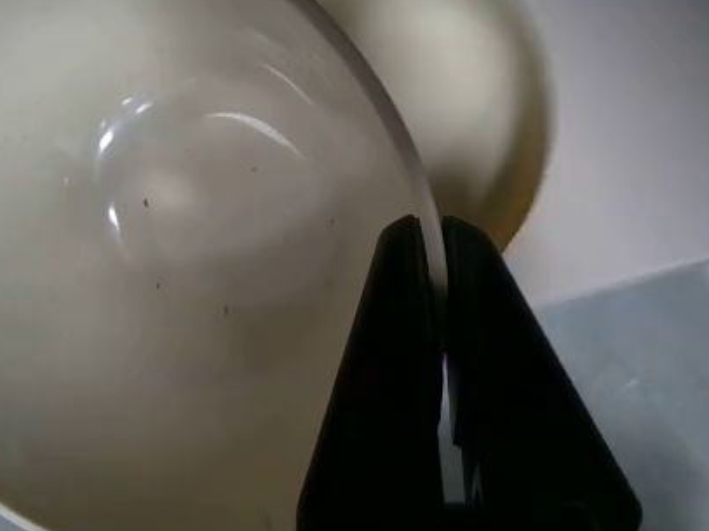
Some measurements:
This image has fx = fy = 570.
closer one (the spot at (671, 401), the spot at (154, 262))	The spot at (154, 262)
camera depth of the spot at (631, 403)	548 mm
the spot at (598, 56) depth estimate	187 mm
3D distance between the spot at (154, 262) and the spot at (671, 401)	524 mm
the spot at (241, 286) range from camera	184 mm
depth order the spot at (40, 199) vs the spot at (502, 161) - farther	The spot at (502, 161)
